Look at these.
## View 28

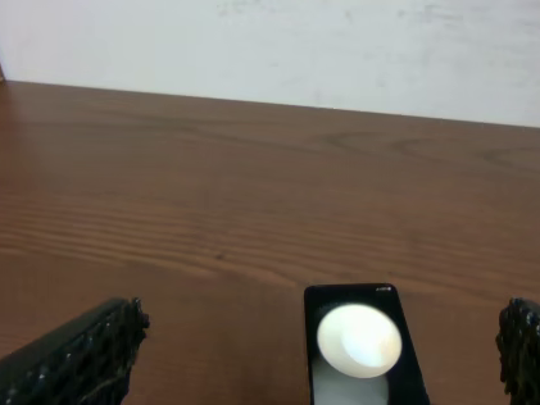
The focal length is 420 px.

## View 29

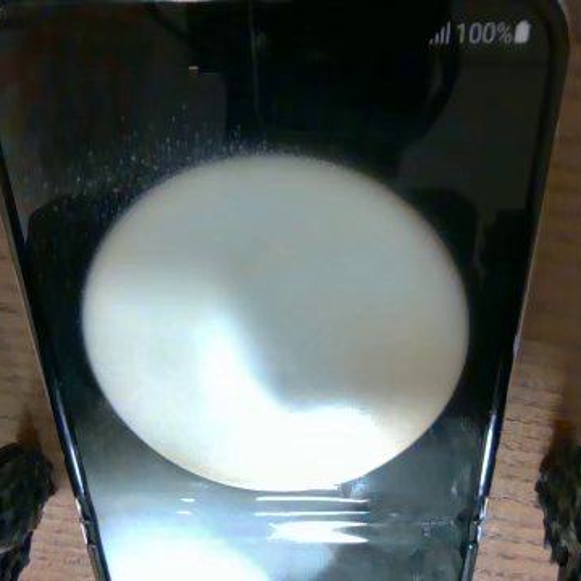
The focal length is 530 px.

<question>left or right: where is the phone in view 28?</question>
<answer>right</answer>
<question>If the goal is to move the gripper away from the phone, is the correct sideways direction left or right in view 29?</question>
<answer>right</answer>
